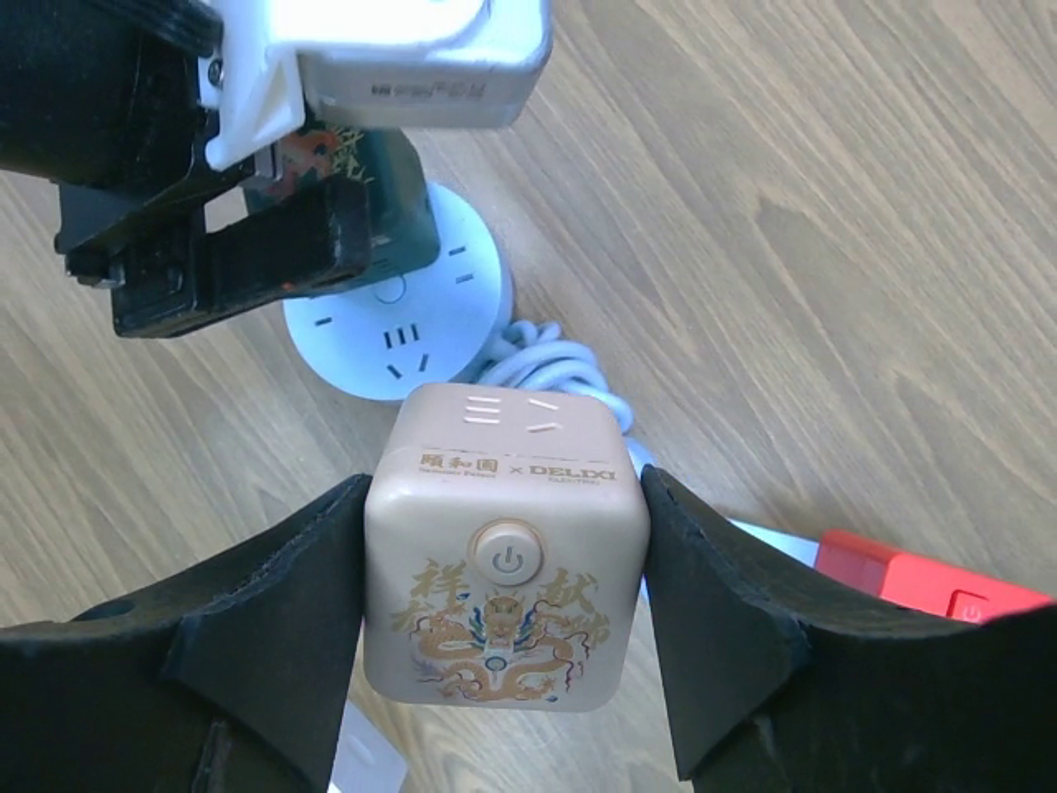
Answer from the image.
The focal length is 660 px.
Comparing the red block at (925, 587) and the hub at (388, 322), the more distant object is the hub.
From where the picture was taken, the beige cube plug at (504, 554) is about 12.3 centimeters away.
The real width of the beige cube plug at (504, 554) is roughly 5.4 centimeters.
